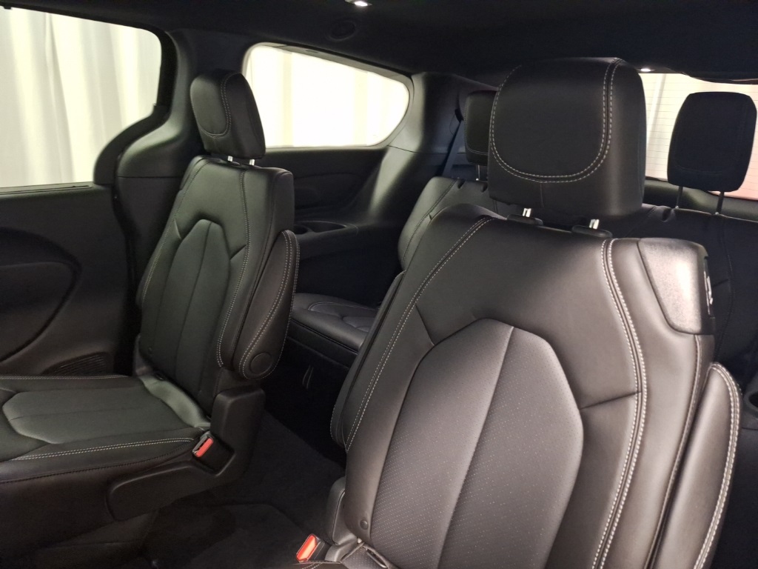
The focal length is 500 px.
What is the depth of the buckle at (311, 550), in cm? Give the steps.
Edge pixels: (318, 536), (300, 562)
Physical size ≈ 5.7 cm
Size in pixels = √((318 - 300)² + (562 - 536)²) = 32 px
Depth = focal length × physical size / size in pixels = 500 × 5.7 / 32 = 89.1 cm
